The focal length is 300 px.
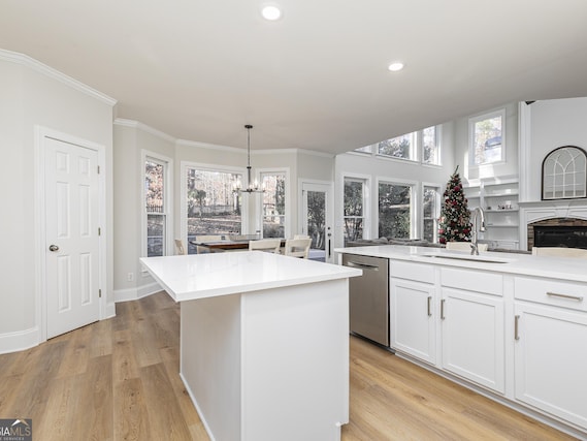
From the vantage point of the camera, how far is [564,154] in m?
6.59

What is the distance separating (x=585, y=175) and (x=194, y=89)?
7920 millimetres

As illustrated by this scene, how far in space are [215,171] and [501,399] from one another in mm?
5451

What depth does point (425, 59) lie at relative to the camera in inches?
106

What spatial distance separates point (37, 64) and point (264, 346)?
338 centimetres

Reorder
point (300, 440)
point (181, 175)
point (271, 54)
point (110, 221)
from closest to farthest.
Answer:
point (300, 440)
point (271, 54)
point (110, 221)
point (181, 175)

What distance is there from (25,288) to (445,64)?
442 centimetres

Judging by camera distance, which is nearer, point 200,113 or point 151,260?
point 151,260

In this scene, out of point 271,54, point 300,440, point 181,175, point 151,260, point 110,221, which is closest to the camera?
point 300,440

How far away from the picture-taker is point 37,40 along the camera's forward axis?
246 cm

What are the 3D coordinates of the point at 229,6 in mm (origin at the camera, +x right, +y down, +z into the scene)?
(-443, -1476, 2047)

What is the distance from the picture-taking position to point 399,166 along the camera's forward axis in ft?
27.0

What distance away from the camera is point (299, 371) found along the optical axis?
139 centimetres

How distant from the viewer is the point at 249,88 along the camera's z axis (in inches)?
131

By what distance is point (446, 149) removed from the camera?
30.2ft

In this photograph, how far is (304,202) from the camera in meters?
6.45

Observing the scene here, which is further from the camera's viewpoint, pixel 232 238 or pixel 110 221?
pixel 232 238

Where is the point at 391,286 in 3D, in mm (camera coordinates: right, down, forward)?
(827, 558, 2491)

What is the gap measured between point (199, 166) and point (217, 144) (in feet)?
1.85

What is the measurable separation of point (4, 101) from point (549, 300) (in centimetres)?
436

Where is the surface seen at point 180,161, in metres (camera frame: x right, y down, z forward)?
(-2.12, -1.10, 5.53)

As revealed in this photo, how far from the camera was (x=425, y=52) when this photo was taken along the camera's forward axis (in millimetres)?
2574

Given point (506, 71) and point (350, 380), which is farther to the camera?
point (506, 71)
